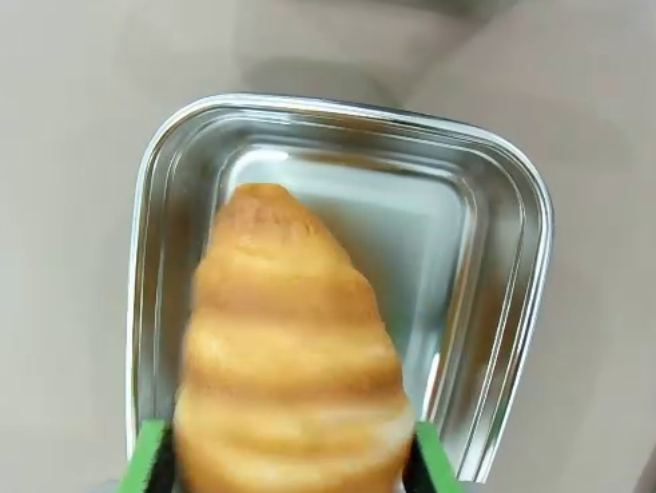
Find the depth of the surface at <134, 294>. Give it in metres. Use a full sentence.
The distance from the camera to the surface at <134, 294> is 0.147 metres.
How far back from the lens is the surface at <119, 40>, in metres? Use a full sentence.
The depth of the surface at <119, 40> is 0.184 metres.
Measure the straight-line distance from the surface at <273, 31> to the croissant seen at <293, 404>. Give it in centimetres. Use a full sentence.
distance from the surface at <273, 31> to the croissant seen at <293, 404> is roughly 14.3 centimetres
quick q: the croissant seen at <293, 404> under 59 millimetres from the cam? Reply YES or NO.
NO
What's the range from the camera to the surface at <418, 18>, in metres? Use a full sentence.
The surface at <418, 18> has a depth from the camera of 0.175 metres.
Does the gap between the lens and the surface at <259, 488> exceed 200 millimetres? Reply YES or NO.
NO
